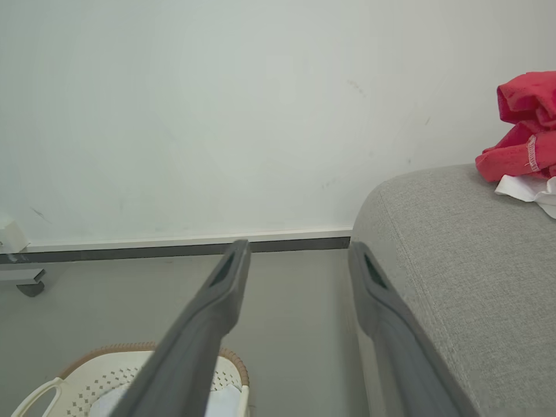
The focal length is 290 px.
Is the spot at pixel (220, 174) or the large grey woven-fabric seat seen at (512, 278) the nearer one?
The large grey woven-fabric seat seen at (512, 278) is closest.
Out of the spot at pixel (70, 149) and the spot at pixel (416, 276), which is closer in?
The spot at pixel (416, 276) is closer to the camera.
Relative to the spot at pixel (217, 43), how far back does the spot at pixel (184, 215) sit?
Something like 22.3 cm.
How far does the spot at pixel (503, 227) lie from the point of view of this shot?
Roughly 26.3 cm from the viewpoint.
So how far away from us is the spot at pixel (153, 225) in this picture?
84.8 cm or so.
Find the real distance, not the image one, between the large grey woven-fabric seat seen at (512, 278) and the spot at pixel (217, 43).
That's roughly 63.3 cm.
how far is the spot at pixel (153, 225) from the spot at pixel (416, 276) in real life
I get 76.6 cm.
